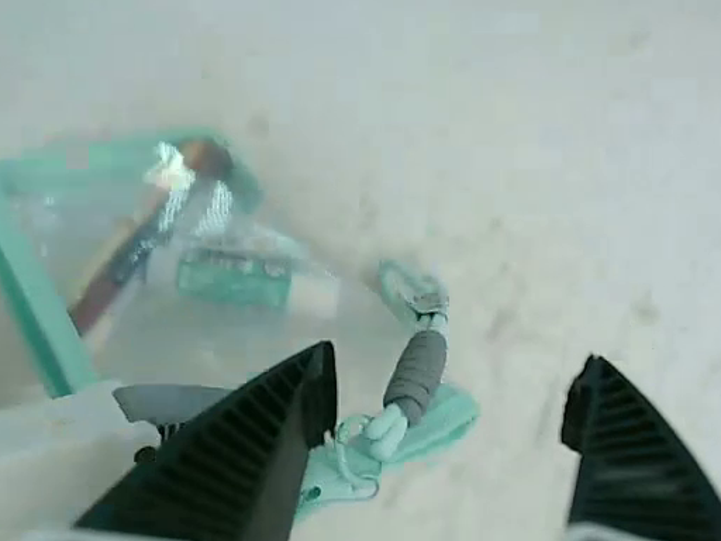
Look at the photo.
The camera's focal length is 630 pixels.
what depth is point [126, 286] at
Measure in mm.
320 mm
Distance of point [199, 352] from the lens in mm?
316 mm
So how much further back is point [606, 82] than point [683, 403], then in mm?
49 mm
